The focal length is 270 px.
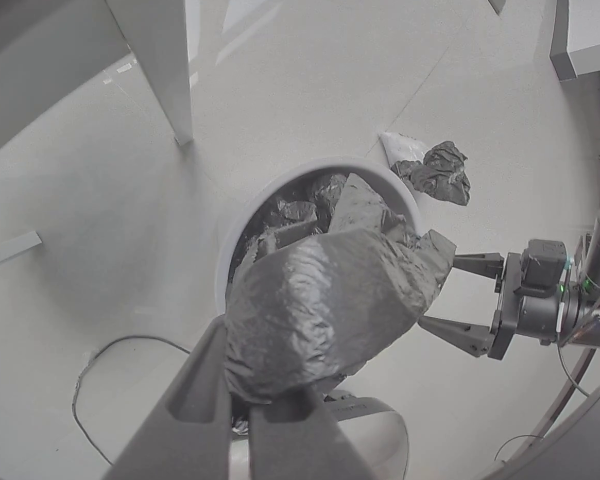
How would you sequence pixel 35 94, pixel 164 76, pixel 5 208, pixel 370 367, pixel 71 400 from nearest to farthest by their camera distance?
pixel 35 94 < pixel 164 76 < pixel 5 208 < pixel 71 400 < pixel 370 367

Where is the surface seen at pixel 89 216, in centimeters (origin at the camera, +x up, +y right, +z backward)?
(2.5, -34.4, -35.4)

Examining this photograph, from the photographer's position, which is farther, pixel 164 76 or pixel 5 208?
pixel 5 208

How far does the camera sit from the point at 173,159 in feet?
1.268

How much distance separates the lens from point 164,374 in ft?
1.576

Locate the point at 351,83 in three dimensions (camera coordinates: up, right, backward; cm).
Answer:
(30.0, 11.5, -47.5)

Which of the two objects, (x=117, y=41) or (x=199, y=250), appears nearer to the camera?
(x=117, y=41)

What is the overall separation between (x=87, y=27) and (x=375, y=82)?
0.567 metres

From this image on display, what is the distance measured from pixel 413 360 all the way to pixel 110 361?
0.749m

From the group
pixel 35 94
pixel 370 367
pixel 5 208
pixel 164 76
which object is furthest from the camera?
pixel 370 367

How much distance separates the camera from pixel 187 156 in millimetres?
394

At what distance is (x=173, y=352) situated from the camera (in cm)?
47.5

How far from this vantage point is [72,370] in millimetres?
407

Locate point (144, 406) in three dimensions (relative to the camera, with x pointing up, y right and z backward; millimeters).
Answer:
(-382, -307, -485)

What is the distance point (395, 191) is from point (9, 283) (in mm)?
644

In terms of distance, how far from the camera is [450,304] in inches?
29.19

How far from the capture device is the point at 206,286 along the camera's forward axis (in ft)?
1.521

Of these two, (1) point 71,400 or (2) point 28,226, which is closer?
(2) point 28,226

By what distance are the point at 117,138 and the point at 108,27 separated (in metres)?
0.389

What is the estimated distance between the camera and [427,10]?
513 millimetres

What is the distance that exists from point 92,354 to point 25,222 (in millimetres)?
287

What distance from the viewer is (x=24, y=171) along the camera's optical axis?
286 millimetres

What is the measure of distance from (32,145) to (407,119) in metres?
0.745
